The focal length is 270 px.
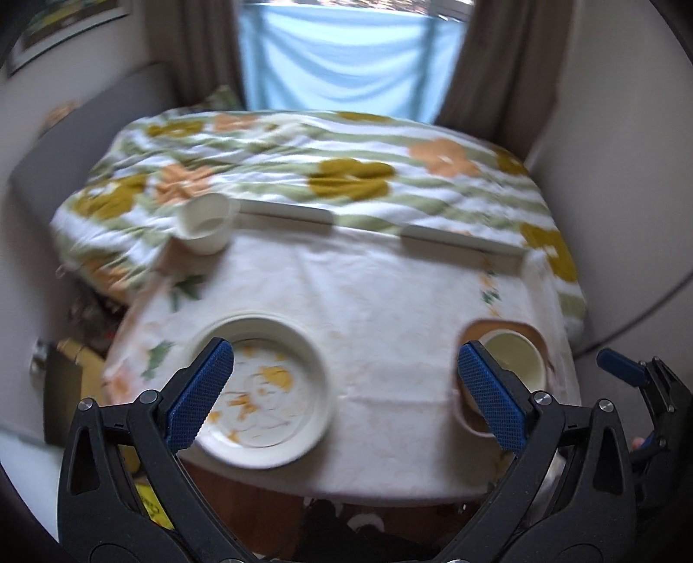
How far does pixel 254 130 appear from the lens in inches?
38.73

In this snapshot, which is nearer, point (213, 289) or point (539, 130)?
point (213, 289)

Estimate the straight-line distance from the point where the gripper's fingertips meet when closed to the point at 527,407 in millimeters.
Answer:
91

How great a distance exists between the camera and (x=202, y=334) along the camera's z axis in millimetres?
275

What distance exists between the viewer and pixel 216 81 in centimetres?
113.7

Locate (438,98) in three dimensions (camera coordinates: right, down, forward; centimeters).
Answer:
(51.5, -94.3, 123.4)

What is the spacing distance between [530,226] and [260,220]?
0.855 metres

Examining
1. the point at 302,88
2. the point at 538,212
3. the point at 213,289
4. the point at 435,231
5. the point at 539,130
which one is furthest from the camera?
the point at 302,88

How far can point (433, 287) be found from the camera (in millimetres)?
393

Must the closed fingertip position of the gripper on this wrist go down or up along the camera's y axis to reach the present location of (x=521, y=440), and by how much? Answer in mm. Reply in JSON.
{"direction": "down", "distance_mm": 19}

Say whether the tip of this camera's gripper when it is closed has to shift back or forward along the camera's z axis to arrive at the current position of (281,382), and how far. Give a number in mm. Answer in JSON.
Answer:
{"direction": "forward", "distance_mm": 146}

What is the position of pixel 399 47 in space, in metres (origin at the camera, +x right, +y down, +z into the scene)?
(0.270, -1.137, 1.033)

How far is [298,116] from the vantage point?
1.024 m

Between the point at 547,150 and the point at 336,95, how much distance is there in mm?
1180

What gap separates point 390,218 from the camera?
2.355 feet

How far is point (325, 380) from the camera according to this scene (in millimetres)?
266

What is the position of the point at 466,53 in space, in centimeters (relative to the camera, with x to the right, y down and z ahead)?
(55.5, -98.5, 85.5)

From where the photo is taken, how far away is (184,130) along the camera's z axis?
923 millimetres

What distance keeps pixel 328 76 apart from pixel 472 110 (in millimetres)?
794

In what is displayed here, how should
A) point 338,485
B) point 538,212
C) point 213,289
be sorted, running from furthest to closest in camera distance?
point 538,212, point 213,289, point 338,485

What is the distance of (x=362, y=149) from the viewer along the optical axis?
94.8 centimetres

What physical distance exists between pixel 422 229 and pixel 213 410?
39.7 cm

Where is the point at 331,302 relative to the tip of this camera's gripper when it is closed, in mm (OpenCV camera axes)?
(-21, 16, 237)

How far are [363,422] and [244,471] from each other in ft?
0.506

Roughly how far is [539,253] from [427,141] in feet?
2.622

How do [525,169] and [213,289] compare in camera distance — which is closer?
[213,289]

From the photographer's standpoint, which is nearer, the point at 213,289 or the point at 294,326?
the point at 294,326
